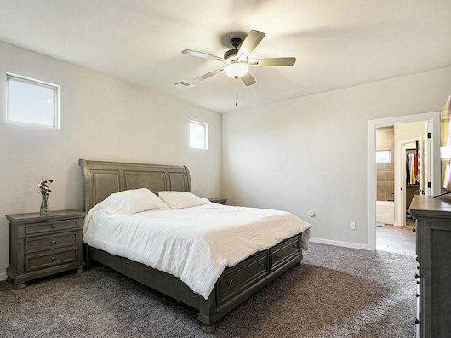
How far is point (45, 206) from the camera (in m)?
3.039
